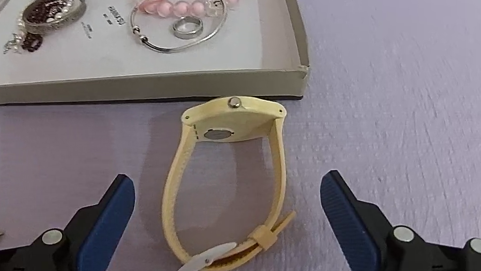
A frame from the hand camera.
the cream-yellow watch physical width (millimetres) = 52
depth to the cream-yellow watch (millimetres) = 127
